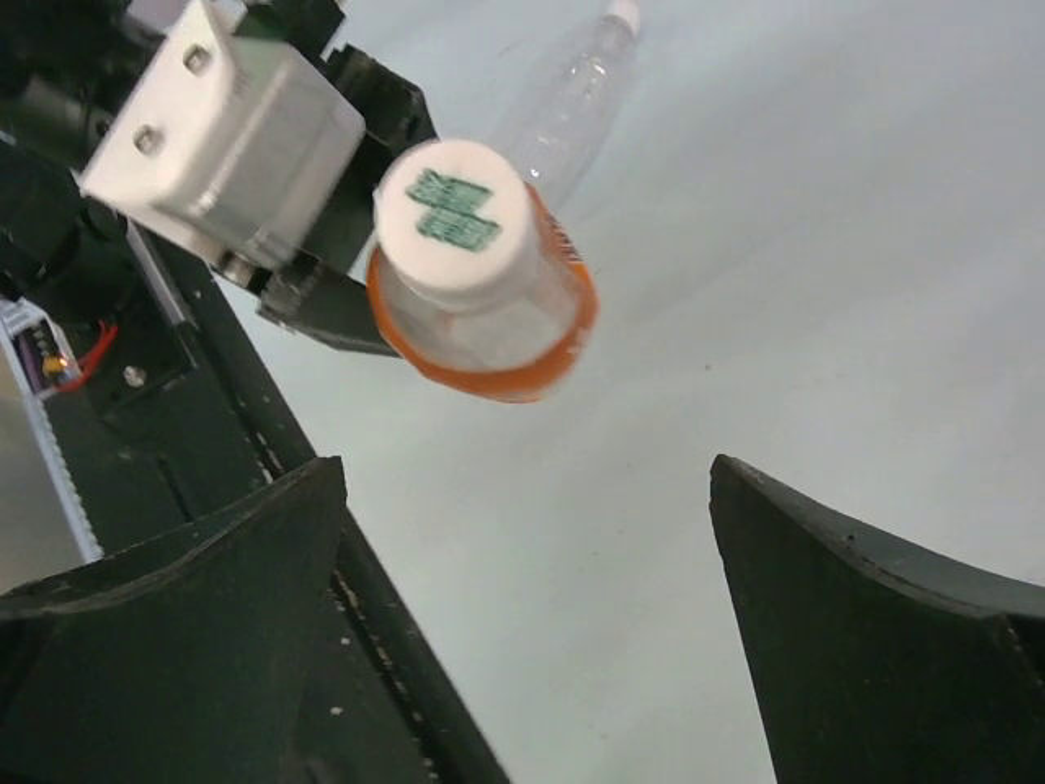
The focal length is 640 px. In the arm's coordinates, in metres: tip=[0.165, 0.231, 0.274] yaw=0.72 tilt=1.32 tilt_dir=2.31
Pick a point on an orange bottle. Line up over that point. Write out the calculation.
Orange bottle: at (480, 286)
Going straight down, the gripper lands at: (570, 602)
Offset right in the picture ≈ -0.004 m
Offset up in the picture ≈ 0.021 m
Picture right, in the arm's axes = (cos(yaw), sin(yaw)) = (cos(0.72), sin(0.72)) = (0.752, 0.659)
Picture up, in the arm's axes = (-sin(yaw), cos(yaw)) = (-0.659, 0.752)
Move = offset right × picture right + offset up × picture up = -0.004 × (0.752, 0.659) + 0.021 × (-0.659, 0.752) = (-0.017, 0.013) m
New position = tip + move = (0.165, 0.231) + (-0.017, 0.013) = (0.148, 0.244) m
Distance to move = √((-0.017)² + 0.013²) = 0.021 m
Lined up already (within 0.02 m)? 0.021 ≥ 0.02, so no
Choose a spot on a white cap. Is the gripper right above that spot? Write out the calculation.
White cap: at (451, 203)
Going straight down, the gripper lands at: (570, 602)
Offset right in the picture ≈ -0.009 m
Offset up in the picture ≈ 0.036 m
Picture right, in the arm's axes = (cos(yaw), sin(yaw)) = (cos(0.72), sin(0.72)) = (0.752, 0.659)
Picture up, in the arm's axes = (-sin(yaw), cos(yaw)) = (-0.659, 0.752)
Move = offset right × picture right + offset up × picture up = -0.009 × (0.752, 0.659) + 0.036 × (-0.659, 0.752) = (-0.030, 0.021) m
New position = tip + move = (0.165, 0.231) + (-0.030, 0.021) = (0.135, 0.252) m
Distance to move = √((-0.030)² + 0.021²) = 0.037 m
Lined up (within 0.02 m)? 0.037 ≥ 0.02, so no
